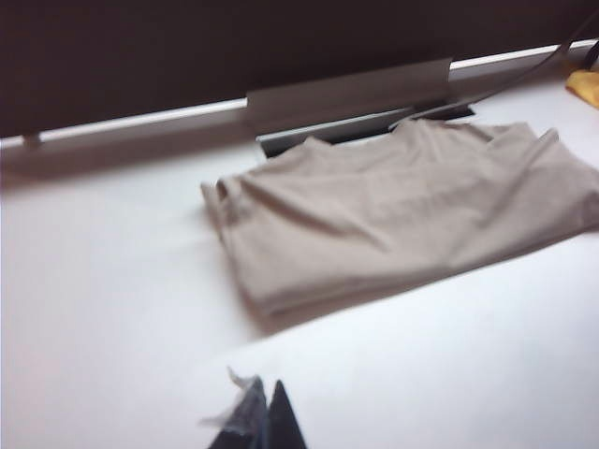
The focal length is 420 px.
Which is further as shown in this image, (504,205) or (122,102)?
(122,102)

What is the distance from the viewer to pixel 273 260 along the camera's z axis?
1.487 ft

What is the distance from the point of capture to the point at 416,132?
26.11 inches

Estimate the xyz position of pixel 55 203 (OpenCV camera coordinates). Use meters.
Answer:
(-0.325, -0.029, 0.553)

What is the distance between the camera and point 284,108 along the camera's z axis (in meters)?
0.681

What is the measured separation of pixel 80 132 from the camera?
650mm

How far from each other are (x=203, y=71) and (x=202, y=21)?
2.85 inches

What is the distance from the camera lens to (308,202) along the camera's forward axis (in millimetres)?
503

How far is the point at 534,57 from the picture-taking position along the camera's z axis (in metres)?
0.855

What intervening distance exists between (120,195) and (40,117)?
0.164 m

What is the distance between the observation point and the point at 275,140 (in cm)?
65.6

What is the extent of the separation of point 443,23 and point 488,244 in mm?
394

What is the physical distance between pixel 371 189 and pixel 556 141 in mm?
268

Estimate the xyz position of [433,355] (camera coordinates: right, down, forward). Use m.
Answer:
(0.128, 0.132, 0.433)

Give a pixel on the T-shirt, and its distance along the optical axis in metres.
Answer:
[393, 215], 0.535 metres

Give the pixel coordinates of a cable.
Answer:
(524, 70)

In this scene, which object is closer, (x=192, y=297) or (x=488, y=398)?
(x=488, y=398)

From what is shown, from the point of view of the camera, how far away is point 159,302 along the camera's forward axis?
46.1 cm

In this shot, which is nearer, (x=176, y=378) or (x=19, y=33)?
(x=176, y=378)
